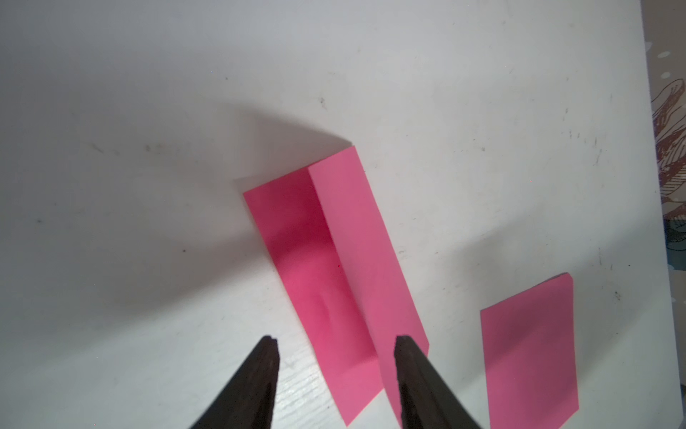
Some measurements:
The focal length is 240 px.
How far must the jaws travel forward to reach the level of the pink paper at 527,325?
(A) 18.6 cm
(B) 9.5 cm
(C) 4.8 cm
(B)
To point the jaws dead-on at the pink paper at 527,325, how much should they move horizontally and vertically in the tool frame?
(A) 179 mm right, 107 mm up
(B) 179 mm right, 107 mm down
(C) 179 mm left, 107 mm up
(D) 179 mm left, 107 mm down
(B)
